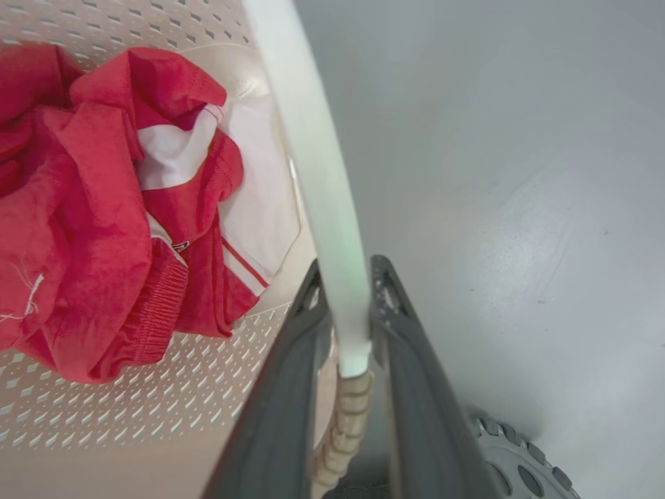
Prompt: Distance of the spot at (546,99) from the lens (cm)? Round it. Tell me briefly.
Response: Relative to the camera, the spot at (546,99) sits at a depth of 24 cm.

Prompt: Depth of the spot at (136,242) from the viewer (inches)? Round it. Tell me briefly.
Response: The estimated depth of the spot at (136,242) from the camera is 8 in.

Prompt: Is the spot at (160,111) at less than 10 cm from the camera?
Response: Nope.

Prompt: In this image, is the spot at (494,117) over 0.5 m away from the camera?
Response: Nope.

